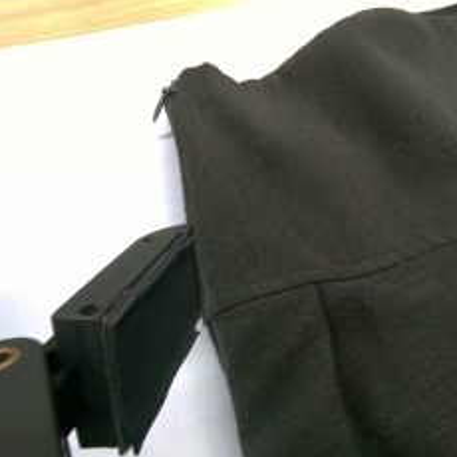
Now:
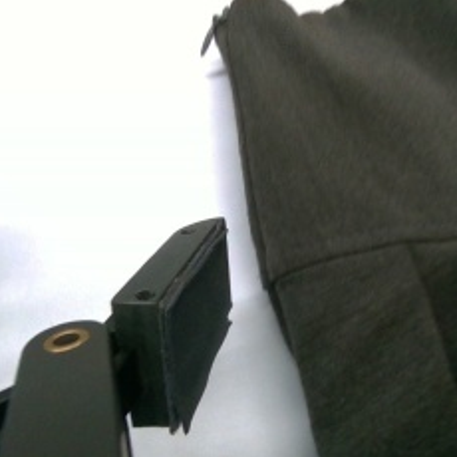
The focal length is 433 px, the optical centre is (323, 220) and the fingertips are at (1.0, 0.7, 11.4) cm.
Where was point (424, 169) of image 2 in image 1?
[334, 220]
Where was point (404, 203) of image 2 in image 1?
[316, 250]
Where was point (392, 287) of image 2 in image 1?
[301, 320]
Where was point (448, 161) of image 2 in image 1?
[355, 212]
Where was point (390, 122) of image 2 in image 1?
[308, 180]
